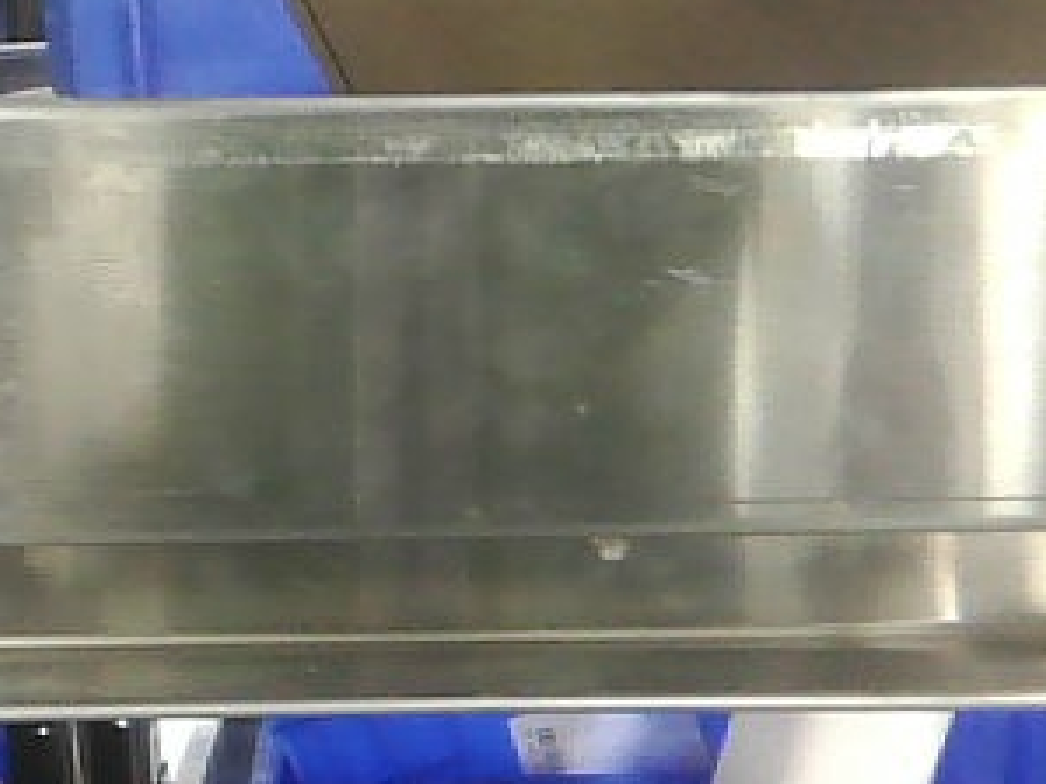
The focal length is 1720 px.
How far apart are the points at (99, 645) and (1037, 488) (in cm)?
16.4
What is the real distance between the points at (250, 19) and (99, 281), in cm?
27.8
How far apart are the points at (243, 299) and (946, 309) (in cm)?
10.8
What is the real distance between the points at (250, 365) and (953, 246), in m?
0.11
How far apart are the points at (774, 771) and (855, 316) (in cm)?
62.4
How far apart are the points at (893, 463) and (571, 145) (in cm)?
7.1
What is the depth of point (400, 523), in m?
0.28
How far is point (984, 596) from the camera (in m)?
0.31
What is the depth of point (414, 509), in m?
0.27
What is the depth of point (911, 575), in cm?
30.7
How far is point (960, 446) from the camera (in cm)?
27.1
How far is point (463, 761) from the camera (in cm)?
93.2
